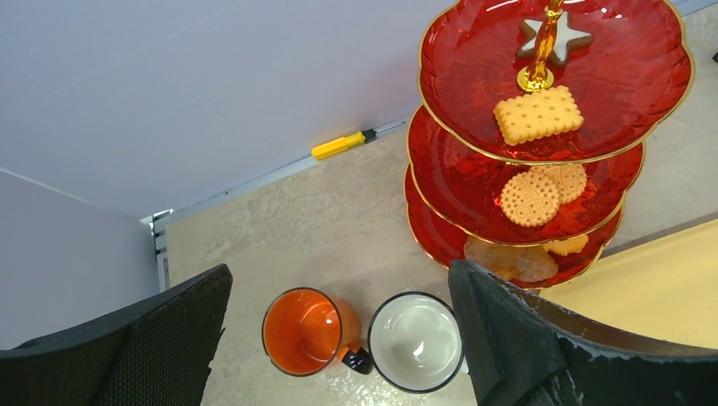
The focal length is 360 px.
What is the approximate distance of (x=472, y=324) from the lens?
0.120 meters

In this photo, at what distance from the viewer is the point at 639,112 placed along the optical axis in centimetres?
21.3

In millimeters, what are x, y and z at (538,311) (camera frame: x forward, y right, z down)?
(88, 42, 26)

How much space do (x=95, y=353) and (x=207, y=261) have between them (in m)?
0.488

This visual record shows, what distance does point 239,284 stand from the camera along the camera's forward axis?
49.9 cm

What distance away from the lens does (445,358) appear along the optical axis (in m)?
0.330

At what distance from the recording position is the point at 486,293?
0.107 meters

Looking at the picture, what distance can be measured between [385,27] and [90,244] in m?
0.480

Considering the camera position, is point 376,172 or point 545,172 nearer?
point 545,172

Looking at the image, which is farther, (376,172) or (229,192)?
(229,192)

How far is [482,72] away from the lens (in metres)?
0.248

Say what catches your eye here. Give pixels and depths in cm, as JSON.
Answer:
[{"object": "stand", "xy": [474, 182], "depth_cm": 33.3}, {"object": "rectangular biscuit", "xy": [538, 114], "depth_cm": 22.5}, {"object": "star biscuit", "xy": [569, 34], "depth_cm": 24.3}, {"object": "yellow screwdriver", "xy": [339, 145], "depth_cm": 53.4}]

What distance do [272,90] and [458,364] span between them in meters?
0.357

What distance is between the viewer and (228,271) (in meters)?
0.145

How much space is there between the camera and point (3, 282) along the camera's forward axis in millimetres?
380

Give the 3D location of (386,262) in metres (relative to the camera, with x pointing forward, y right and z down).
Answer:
(0.460, 0.028, 0.071)

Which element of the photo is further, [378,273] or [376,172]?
[376,172]

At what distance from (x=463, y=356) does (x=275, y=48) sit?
35.8 centimetres
